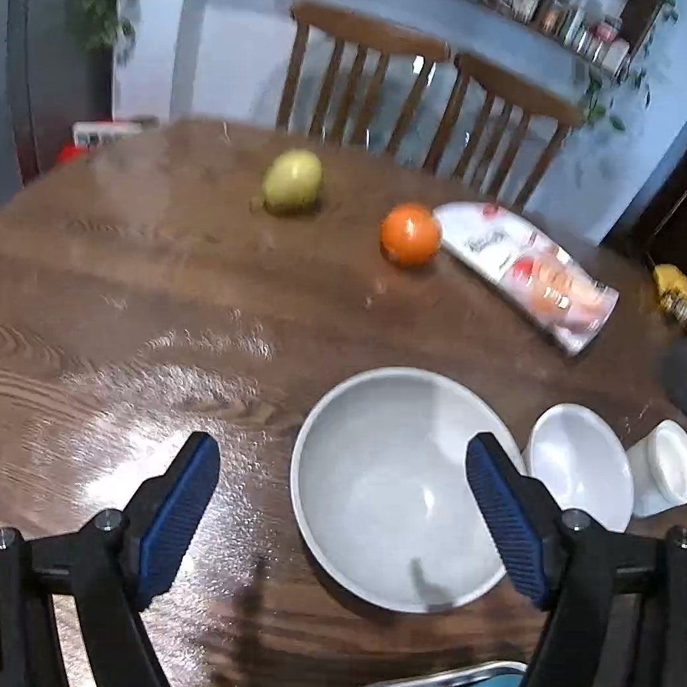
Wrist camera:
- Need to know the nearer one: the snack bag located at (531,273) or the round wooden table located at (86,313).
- the round wooden table
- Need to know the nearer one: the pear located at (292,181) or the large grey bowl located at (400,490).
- the large grey bowl
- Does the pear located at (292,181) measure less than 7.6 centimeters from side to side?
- yes
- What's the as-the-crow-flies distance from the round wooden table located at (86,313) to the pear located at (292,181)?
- approx. 21.5 centimeters
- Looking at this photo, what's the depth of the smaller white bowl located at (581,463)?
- approx. 27.9 centimeters
